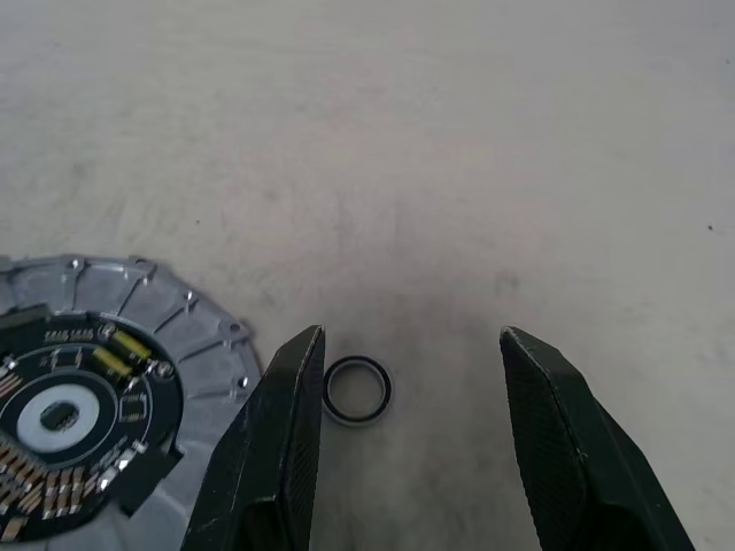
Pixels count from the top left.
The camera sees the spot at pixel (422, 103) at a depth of 19.0 centimeters.
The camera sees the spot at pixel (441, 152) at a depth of 17.7 centimeters.
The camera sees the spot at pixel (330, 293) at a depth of 13.6 centimeters.
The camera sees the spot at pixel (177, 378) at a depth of 11.1 centimeters.
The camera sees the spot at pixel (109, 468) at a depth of 9.7 centimeters.
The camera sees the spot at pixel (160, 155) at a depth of 15.6 centimeters.
